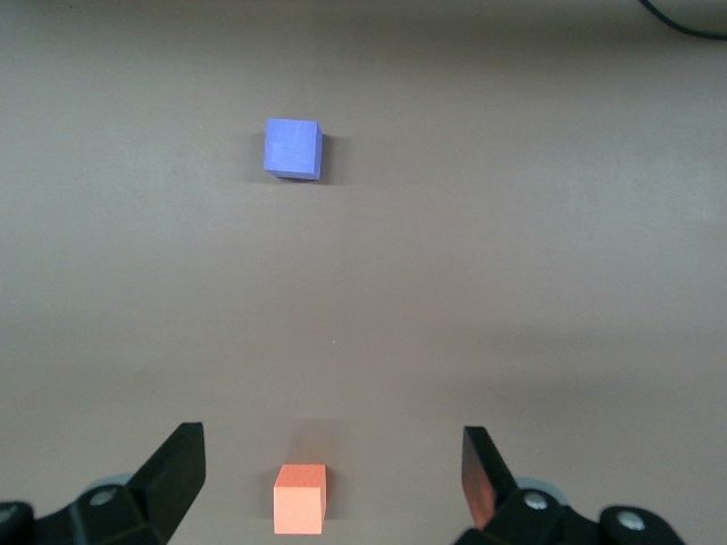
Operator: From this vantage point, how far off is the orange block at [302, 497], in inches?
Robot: 21.8 inches
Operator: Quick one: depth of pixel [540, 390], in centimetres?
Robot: 59.8 centimetres
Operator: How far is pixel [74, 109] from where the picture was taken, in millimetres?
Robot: 568 millimetres
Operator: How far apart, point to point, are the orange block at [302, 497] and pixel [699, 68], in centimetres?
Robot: 74.7 centimetres
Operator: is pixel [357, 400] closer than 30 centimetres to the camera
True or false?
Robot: false
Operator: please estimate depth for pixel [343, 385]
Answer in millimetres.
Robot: 599 millimetres
